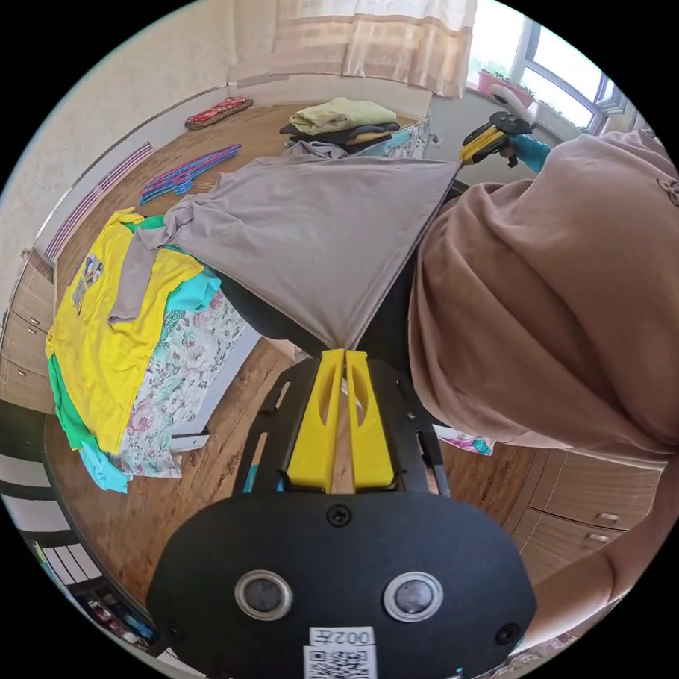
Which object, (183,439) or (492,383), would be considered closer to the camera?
(492,383)

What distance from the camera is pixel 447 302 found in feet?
0.649

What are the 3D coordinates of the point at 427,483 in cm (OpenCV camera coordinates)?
(2.8, 4.5, 5.4)

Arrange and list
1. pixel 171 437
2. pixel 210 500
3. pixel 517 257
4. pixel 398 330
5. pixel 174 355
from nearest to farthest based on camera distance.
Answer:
1. pixel 517 257
2. pixel 398 330
3. pixel 174 355
4. pixel 171 437
5. pixel 210 500

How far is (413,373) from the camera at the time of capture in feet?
0.777

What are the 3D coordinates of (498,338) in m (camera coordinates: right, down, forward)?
(0.139, -0.003, 0.154)

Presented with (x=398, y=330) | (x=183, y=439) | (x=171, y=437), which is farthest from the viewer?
(x=183, y=439)

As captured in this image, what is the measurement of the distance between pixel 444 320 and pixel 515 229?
124mm

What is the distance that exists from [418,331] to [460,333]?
52 mm

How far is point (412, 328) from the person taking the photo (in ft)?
0.765

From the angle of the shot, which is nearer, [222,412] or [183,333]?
[183,333]

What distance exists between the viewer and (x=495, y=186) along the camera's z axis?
0.211 m

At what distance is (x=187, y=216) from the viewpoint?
17.08 inches

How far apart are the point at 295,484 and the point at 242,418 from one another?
94.5 cm

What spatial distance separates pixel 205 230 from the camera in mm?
402

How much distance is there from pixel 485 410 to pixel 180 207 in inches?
32.95

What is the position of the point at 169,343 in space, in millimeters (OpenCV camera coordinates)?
(-395, 4, 398)

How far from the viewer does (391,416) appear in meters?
0.078

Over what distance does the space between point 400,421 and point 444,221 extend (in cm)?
29.7

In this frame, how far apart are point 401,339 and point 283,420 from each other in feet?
0.635

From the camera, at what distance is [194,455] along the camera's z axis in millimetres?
781

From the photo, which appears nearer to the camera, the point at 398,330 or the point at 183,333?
the point at 398,330

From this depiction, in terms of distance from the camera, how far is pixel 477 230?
0.187 metres
